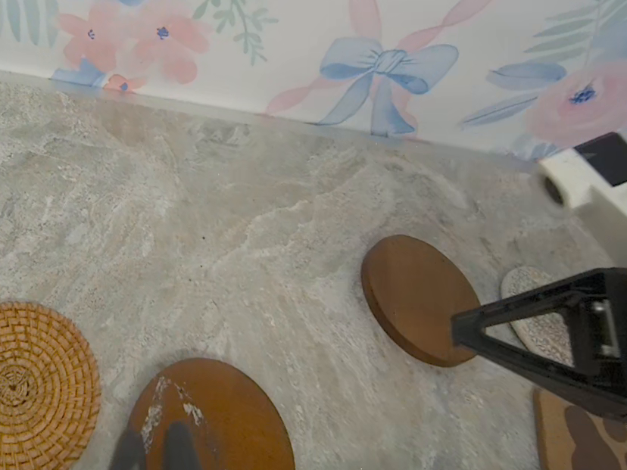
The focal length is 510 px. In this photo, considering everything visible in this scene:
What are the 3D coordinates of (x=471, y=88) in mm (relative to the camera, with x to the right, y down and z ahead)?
(161, -154, 630)

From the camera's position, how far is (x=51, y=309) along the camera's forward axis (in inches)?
12.58

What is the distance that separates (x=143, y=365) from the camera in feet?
1.120

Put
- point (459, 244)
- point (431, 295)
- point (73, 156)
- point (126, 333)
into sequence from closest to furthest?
point (126, 333) → point (73, 156) → point (431, 295) → point (459, 244)

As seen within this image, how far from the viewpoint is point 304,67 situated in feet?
1.750

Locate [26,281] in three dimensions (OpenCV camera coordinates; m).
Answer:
(-0.198, 0.034, 0.323)

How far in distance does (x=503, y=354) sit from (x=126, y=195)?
27.1 centimetres

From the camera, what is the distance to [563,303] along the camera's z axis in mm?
343

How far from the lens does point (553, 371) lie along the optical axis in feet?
1.099

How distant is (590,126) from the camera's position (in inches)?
29.17

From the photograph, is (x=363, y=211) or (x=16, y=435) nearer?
(x=16, y=435)

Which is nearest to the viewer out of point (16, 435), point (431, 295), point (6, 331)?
point (16, 435)

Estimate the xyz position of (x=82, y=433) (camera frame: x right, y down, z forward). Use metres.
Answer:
(-0.138, 0.113, 0.296)

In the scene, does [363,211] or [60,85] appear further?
[363,211]

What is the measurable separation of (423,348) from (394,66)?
0.268 meters

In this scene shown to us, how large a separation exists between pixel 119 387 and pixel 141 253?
0.097 m

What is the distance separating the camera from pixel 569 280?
34.2 centimetres

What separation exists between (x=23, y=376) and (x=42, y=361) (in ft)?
0.047

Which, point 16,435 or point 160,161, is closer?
point 16,435

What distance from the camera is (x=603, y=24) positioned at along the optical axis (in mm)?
606

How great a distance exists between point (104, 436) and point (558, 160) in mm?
318

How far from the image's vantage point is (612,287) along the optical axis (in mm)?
331

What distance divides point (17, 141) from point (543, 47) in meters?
0.535
